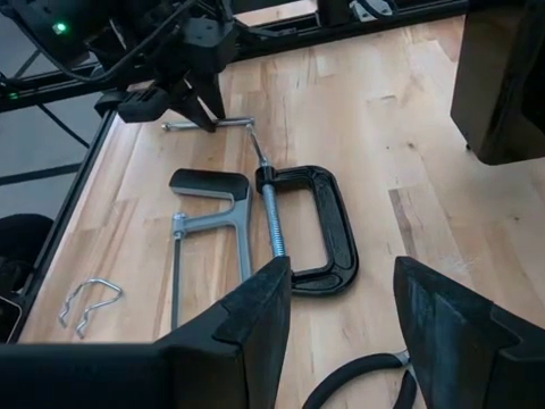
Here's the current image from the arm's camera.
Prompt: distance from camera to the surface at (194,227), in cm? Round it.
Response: 38cm

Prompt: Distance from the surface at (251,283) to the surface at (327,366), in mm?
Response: 216mm

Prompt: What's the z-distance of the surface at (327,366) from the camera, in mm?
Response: 269mm

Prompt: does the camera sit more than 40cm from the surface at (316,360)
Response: No

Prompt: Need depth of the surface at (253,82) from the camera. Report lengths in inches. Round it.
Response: 22in

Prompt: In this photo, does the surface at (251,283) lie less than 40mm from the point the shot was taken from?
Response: No

